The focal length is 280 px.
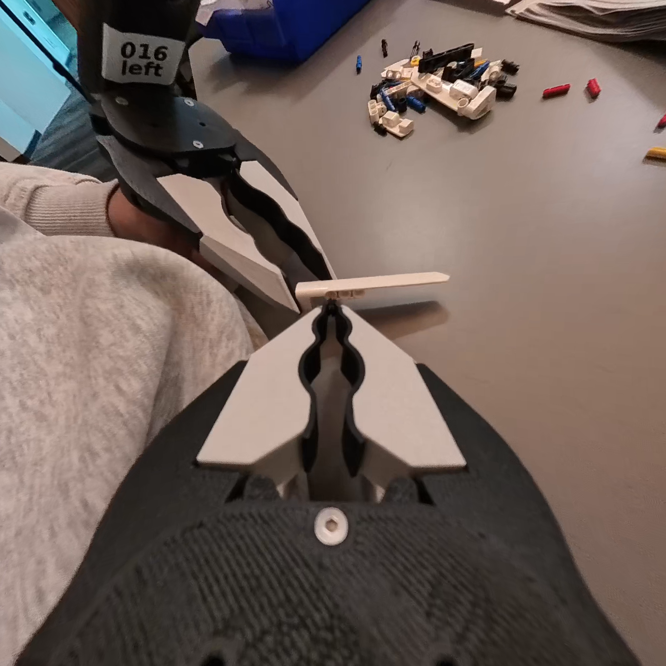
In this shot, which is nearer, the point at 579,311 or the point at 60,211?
the point at 579,311

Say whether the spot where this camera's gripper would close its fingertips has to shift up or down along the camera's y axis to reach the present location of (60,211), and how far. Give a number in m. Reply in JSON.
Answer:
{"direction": "up", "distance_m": 0.077}

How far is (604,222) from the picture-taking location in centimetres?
15.6

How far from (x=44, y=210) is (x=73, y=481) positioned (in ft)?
0.762

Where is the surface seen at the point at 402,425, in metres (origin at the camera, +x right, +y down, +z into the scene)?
(0.018, 0.024, 0.073)

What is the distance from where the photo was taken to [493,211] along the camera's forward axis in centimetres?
18.1

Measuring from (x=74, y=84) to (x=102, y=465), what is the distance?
7.557 ft

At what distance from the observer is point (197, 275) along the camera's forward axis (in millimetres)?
142

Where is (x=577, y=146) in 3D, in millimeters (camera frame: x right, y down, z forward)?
(159, -121, 182)

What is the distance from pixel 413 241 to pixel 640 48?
213mm

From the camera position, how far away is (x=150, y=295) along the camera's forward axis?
13.0 cm

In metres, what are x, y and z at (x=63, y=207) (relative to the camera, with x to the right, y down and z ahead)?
(-0.204, -0.095, 0.212)

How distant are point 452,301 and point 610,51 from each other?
0.232 meters

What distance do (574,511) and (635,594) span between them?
2.7 centimetres

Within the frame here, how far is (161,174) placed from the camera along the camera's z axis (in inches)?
5.94

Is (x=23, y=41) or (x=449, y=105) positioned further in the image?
(x=23, y=41)

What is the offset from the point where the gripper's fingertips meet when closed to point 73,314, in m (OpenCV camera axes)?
(-0.102, 0.007, -0.043)

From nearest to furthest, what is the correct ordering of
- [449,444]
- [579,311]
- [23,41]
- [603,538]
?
[449,444]
[603,538]
[579,311]
[23,41]

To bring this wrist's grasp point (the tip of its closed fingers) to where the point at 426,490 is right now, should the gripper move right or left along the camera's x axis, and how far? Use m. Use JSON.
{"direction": "right", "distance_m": 0.020}

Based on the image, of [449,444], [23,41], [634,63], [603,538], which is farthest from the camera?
[23,41]

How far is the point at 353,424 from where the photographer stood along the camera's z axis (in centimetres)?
7.3

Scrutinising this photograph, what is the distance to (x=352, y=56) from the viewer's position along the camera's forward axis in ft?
1.039

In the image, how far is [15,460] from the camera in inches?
3.16

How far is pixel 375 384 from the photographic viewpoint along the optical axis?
8.6 centimetres

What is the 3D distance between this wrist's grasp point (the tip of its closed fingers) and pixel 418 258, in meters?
0.074

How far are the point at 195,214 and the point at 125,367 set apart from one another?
0.282 feet

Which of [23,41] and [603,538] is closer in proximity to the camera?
[603,538]
